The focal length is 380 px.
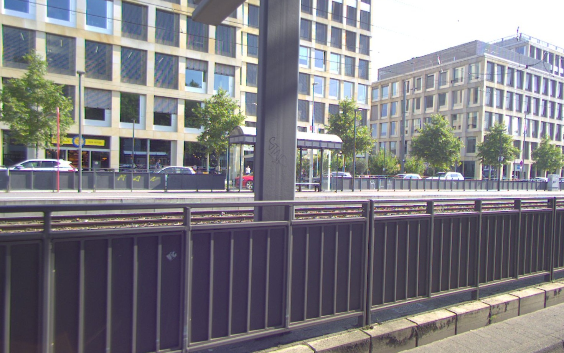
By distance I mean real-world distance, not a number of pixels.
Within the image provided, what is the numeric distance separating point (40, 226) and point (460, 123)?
206 feet

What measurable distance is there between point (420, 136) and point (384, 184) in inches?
843

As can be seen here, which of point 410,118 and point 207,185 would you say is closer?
point 207,185

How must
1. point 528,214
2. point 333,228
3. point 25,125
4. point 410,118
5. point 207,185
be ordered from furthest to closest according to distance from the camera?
point 410,118
point 25,125
point 207,185
point 528,214
point 333,228

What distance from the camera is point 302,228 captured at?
660 cm

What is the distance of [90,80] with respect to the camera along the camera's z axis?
31.2m

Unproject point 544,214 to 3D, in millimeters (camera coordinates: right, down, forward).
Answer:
(7147, 998, 10232)

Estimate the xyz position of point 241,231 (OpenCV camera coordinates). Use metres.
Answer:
(-0.66, 0.87, 6.27)

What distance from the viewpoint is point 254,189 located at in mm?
2564

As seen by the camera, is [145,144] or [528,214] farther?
[145,144]

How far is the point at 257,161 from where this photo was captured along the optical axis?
257 centimetres

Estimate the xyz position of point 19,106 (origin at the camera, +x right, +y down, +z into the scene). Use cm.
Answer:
(-1540, -392, 2228)

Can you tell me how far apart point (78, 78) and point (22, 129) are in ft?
30.9

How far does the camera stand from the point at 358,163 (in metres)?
49.2

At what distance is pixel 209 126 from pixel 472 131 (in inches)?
1818

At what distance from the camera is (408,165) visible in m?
50.5

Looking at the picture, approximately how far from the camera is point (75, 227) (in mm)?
8733

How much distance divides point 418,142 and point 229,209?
35.4m

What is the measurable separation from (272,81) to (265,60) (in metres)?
0.14

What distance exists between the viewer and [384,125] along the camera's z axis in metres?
75.3

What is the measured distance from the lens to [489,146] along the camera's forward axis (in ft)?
161

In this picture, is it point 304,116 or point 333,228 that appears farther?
point 304,116

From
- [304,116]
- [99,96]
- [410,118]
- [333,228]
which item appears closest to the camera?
[333,228]
